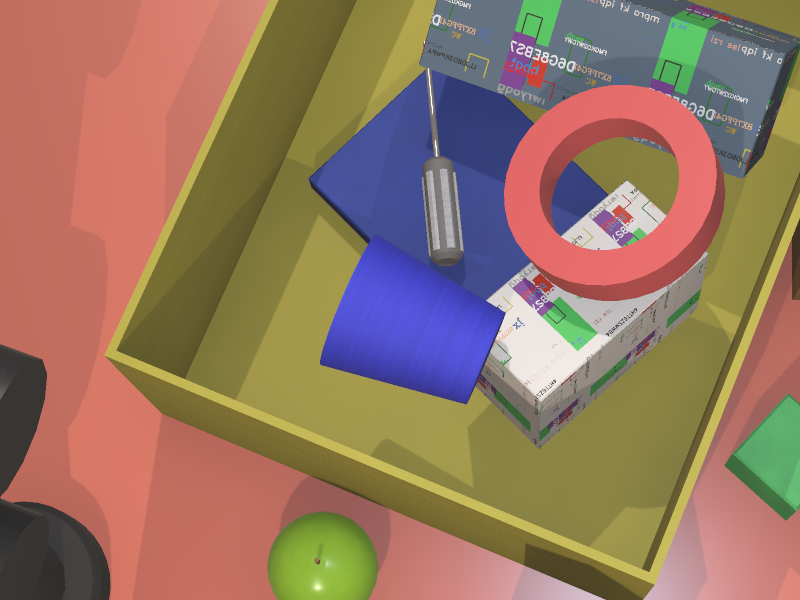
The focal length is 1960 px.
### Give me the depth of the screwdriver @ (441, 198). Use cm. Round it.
114 cm

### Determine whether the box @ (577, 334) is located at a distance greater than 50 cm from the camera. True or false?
True

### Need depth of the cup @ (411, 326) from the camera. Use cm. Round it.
99 cm

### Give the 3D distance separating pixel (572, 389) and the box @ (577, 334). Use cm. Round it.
3 cm

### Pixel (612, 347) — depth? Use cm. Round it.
106 cm

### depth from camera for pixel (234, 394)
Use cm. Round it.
116 cm

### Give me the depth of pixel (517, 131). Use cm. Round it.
117 cm

